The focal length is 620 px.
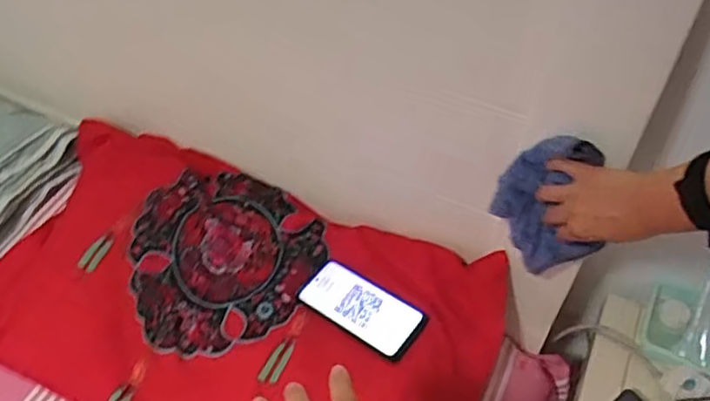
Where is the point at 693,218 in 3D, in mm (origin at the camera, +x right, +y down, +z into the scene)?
(272, 14, 498)

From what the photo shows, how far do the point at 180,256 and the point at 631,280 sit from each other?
66.1cm

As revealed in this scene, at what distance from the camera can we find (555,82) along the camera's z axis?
79.0 cm

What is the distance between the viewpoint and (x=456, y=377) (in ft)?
2.490

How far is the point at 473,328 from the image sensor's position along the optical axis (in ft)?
2.549

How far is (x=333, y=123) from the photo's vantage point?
1.202 metres

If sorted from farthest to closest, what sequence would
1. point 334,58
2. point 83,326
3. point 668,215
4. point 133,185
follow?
point 334,58 > point 133,185 > point 83,326 > point 668,215

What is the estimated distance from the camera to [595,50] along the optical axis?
28.02 inches

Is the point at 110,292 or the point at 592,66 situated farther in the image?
the point at 110,292

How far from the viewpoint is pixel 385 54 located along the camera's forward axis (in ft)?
3.199

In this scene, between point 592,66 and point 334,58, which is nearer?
point 592,66

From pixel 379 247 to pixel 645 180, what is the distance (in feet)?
1.284

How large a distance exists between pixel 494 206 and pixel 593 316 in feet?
1.365

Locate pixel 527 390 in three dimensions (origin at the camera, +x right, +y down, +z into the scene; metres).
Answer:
(0.238, 0.262, 0.857)

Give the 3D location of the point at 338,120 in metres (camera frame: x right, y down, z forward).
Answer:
(-0.032, -0.152, 1.185)

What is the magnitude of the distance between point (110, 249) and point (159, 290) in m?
0.095

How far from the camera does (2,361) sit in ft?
2.756

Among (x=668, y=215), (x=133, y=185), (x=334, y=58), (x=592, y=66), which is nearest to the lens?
(x=668, y=215)

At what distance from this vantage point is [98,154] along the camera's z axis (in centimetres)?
100.0

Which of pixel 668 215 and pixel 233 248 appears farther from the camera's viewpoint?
pixel 233 248

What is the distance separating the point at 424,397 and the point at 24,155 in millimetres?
721

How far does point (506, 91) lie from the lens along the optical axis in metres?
0.856

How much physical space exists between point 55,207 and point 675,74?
90.1 cm
